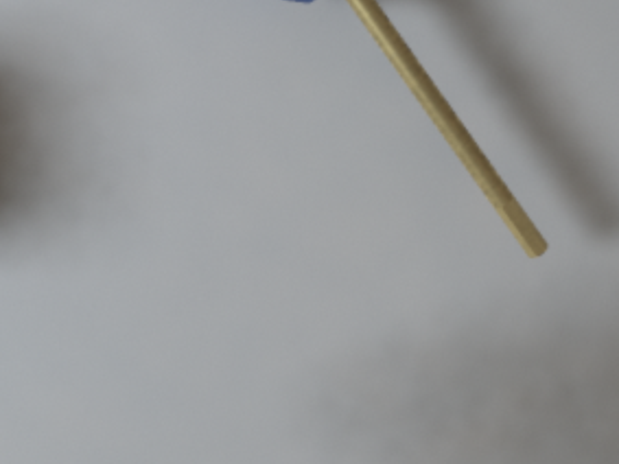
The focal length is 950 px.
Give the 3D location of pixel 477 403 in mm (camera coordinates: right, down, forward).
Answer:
(29, 30, 169)

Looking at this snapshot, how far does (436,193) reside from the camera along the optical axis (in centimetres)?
16.1

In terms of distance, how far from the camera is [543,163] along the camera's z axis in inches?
6.31

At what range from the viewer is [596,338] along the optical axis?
6.58 inches

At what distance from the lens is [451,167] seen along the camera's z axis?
16.0cm

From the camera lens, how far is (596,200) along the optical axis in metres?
0.162

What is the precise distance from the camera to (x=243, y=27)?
154 mm

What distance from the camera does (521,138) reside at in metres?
0.159

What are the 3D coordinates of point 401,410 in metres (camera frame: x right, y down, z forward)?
(0.016, 0.031, 0.169)

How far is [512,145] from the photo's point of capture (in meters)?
0.159

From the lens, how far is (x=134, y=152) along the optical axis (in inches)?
6.19
